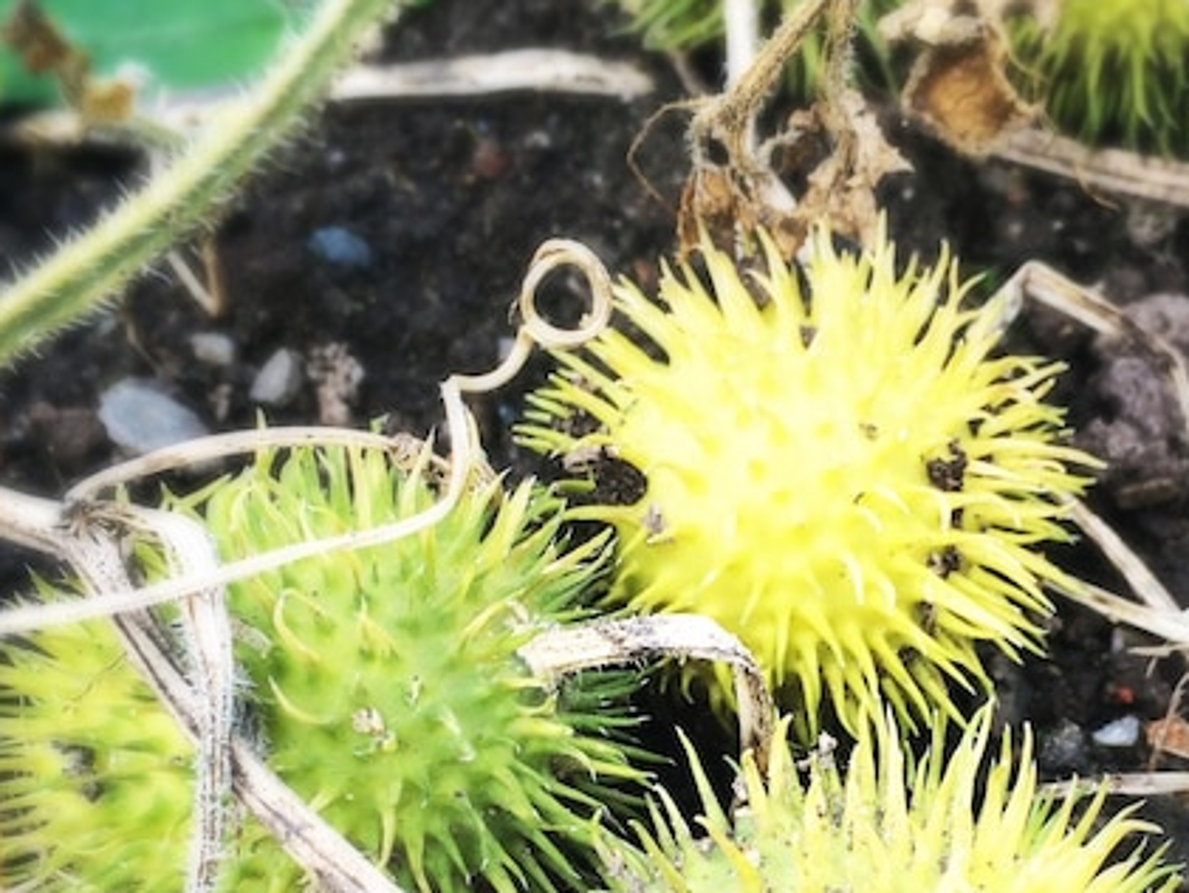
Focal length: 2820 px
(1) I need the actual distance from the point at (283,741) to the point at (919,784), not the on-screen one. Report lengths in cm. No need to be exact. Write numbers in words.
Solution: Six centimetres.
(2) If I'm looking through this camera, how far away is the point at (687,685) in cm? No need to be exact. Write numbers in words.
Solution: Twenty-eight centimetres.
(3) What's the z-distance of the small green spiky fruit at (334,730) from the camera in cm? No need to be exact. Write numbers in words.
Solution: Twenty-five centimetres.
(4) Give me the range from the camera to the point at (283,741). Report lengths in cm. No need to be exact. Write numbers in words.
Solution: Twenty-five centimetres.
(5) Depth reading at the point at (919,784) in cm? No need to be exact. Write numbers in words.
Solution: Twenty-six centimetres.
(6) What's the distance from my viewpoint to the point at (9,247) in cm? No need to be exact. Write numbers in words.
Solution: Thirty-one centimetres.
